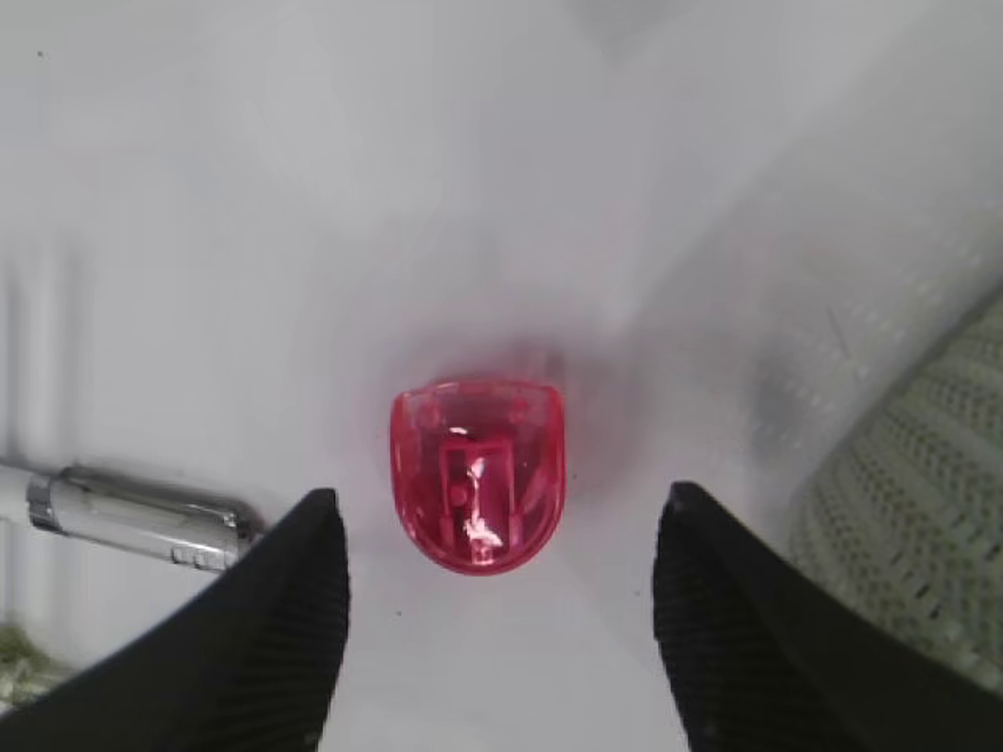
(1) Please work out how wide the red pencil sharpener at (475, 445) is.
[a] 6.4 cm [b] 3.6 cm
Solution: [b] 3.6 cm
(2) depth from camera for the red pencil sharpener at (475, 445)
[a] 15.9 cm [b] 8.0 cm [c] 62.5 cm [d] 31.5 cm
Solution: [a] 15.9 cm
